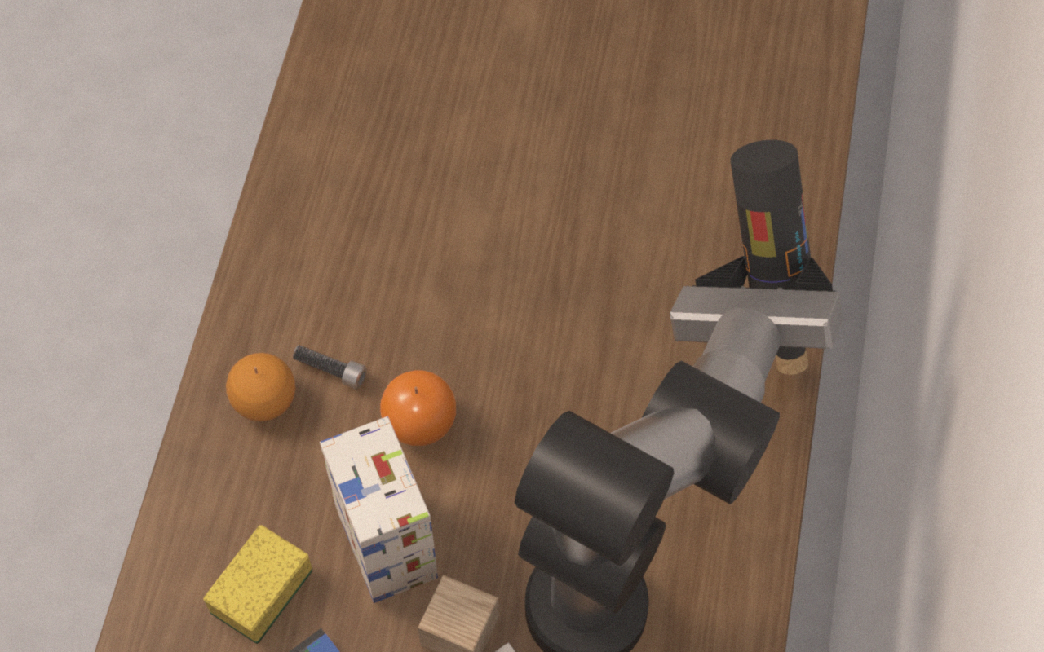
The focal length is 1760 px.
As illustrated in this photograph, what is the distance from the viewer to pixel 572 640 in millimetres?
1555

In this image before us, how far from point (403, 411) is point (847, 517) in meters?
0.90

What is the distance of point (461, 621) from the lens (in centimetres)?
154.4

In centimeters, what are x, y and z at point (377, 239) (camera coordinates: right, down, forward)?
(-14.7, -8.8, 179.2)

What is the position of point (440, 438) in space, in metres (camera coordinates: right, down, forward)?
(-0.077, 0.106, 1.661)

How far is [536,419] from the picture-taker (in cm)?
169.6

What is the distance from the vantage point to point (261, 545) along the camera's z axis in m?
1.59

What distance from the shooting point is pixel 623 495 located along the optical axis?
129.5cm

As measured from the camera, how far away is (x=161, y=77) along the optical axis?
2716mm

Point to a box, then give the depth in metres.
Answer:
[381, 508], 1.488 metres

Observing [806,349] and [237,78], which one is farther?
[237,78]

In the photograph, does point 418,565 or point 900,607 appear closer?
point 418,565

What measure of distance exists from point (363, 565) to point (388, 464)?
10.4 cm

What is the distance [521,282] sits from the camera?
176.8 cm

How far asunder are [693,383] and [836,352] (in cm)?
110.8

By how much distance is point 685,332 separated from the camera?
61.98 inches

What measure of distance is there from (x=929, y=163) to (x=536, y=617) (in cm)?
84.3

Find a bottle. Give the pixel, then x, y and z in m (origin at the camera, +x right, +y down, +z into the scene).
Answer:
[772,224], at (0.224, -0.091, 1.573)

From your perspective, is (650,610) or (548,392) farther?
(548,392)
